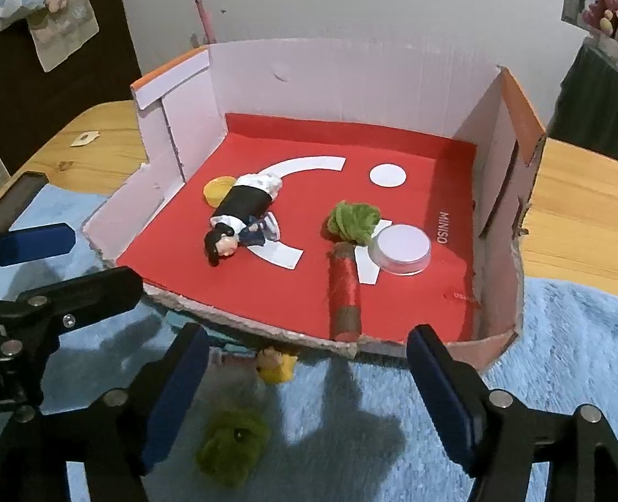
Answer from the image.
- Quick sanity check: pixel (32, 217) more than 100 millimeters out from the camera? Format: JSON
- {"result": true}
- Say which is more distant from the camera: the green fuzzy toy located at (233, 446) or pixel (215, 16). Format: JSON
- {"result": "pixel (215, 16)"}
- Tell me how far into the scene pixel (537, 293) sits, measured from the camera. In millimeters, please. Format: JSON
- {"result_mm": 202}
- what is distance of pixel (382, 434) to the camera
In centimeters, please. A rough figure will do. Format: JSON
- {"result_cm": 16}
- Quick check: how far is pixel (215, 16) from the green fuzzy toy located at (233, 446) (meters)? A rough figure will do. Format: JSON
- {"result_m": 1.42}
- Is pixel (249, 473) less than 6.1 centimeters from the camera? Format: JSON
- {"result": false}
